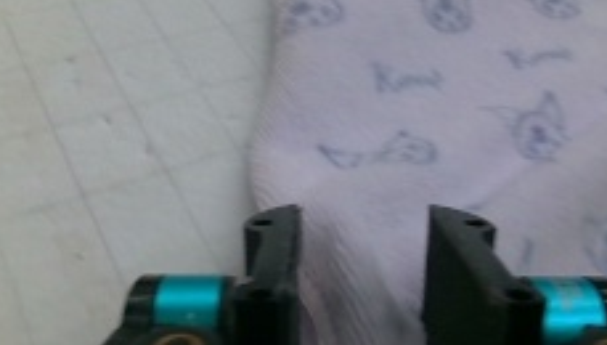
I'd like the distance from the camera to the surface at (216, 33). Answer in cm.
18.0 cm
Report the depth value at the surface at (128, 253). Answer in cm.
12.5 cm
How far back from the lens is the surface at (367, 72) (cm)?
17.3 cm
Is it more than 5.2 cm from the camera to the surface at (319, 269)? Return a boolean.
true
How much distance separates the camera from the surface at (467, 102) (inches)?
6.9 in
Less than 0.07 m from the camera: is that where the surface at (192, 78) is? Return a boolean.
false
